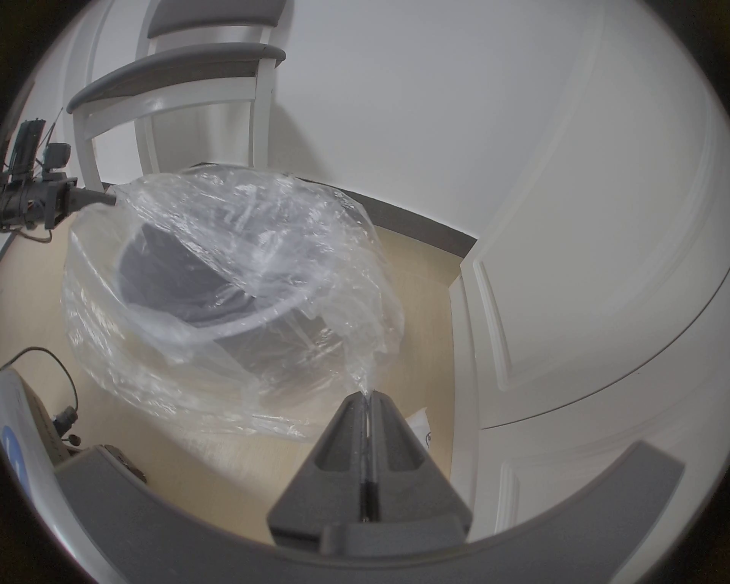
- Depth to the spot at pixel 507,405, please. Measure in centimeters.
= 20.8
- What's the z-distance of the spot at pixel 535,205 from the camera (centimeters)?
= 25.2
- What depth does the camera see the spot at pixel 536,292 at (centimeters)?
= 22.3
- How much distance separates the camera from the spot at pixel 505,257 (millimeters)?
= 318
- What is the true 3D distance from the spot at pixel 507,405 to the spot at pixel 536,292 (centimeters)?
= 16.2
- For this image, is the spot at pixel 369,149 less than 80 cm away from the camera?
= Yes
